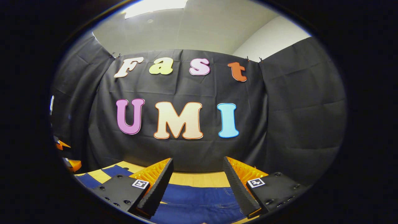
How far is the table @ [199, 179] away from pixel [125, 167]? Measure in millimetres. Roughly is fine.
591 millimetres
For the log: distance between pixel [281, 82] and pixel [183, 64]? Measure in millimetres. Roughly is fine.
996 millimetres
Say how far pixel [173, 125] is from pixel [233, 129]. Measure in millimetres. Roughly is fine.
478 millimetres
What's the z-distance of the table @ [199, 179] from the camera? Measure in millimetres. Roughly is fine.
564 millimetres
Compute the depth of pixel [281, 82] in camera coordinates. Measure in millimetres. Roughly is fine.
700 millimetres
what is distance of pixel [183, 64] to the camera
Measure in millimetres. Roughly is fine.
810 millimetres
Is the camera more than 1400 millimetres away from pixel [173, 125]?
no
What is the distance between the camera and pixel [125, 167]? Measure in millimetres. Roughly is fine.
506 millimetres
